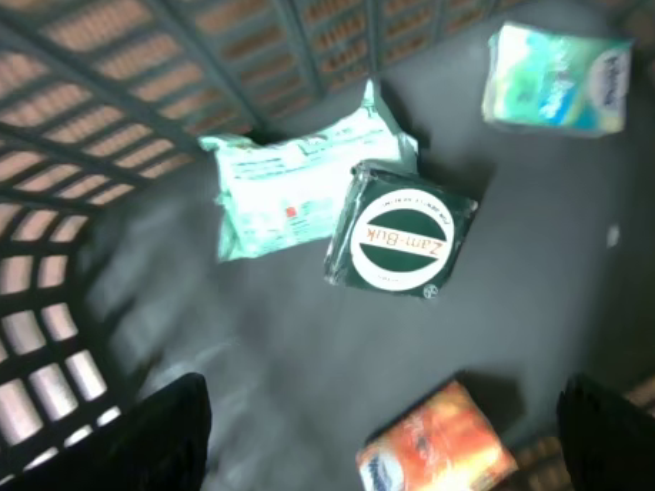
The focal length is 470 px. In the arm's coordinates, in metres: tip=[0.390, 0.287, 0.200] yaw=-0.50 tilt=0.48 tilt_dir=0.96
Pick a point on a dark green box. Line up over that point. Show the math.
Dark green box: pixel (404, 217)
Spot straight below the gripper: (361, 301)
Offset right in the picture ≈ 0.019 m
Offset up in the picture ≈ 0.047 m
Picture right, in the arm's axes = (cos(yaw), sin(yaw)) = (cos(-0.50), sin(-0.50)) = (0.878, -0.479)
Picture up, in the arm's axes = (-sin(yaw), cos(yaw)) = (0.479, 0.878)
Move = offset right * picture right + offset up * picture up = 0.019 * (0.878, -0.479) + 0.047 * (0.479, 0.878) = (0.039, 0.032) m
Goal = tip + move = (0.390, 0.287) + (0.039, 0.032) = (0.429, 0.319) m
Distance to move = sqrt(0.039^2 + 0.032^2) = 0.050 m
Lined up to begin with (within 0.02 m)? 0.050 >= 0.02, so no
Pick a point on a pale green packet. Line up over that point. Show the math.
Pale green packet: pixel (284, 180)
Spot straight below the gripper: (361, 301)
Offset right in the picture ≈ -0.041 m
Offset up in the picture ≈ 0.064 m
Picture right, in the arm's axes = (cos(yaw), sin(yaw)) = (cos(-0.50), sin(-0.50)) = (0.878, -0.479)
Picture up, in the arm's axes = (-sin(yaw), cos(yaw)) = (0.479, 0.878)
Move = offset right * picture right + offset up * picture up = -0.041 * (0.878, -0.479) + 0.064 * (0.479, 0.878) = (-0.005, 0.076) m
Goal = tip + move = (0.390, 0.287) + (-0.005, 0.076) = (0.385, 0.363) m
Distance to move = sqrt((-0.005)^2 + 0.076^2) = 0.076 m
Lined up to begin with (within 0.02 m)? 0.076 >= 0.02, so no
